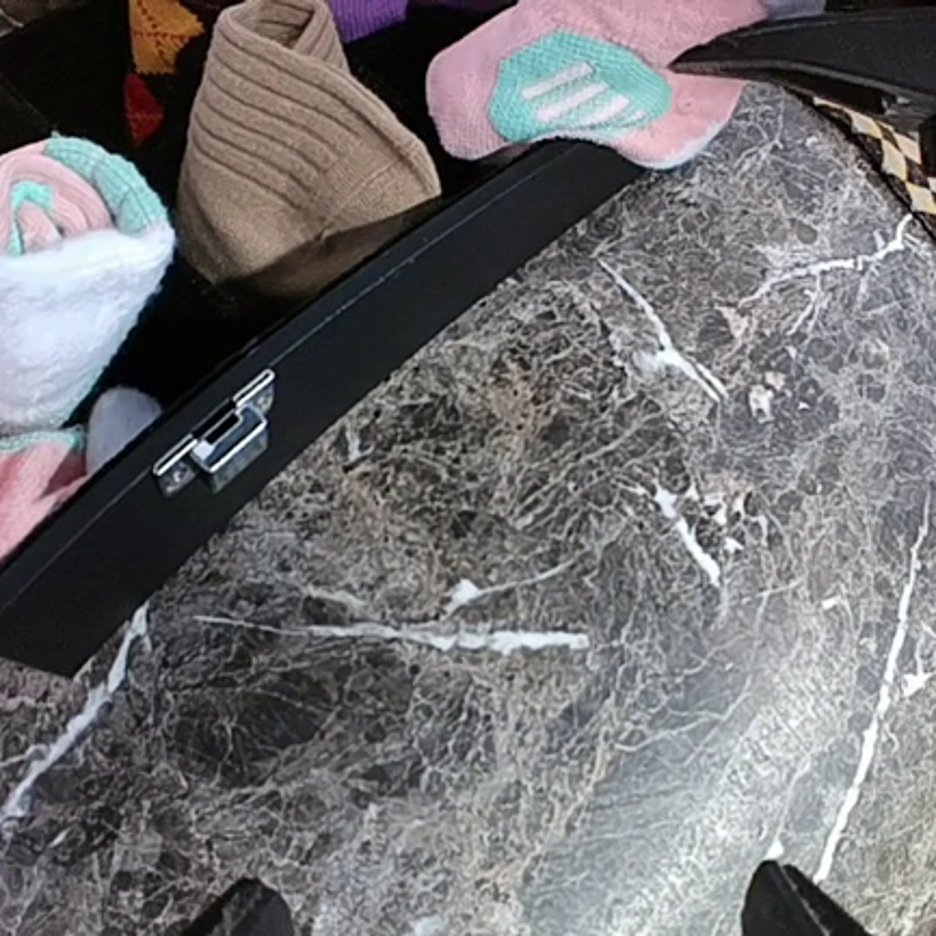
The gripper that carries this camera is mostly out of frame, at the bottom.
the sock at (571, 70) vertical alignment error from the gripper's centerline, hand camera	125 mm up
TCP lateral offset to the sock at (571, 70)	14 mm right
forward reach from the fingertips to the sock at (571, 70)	132 mm
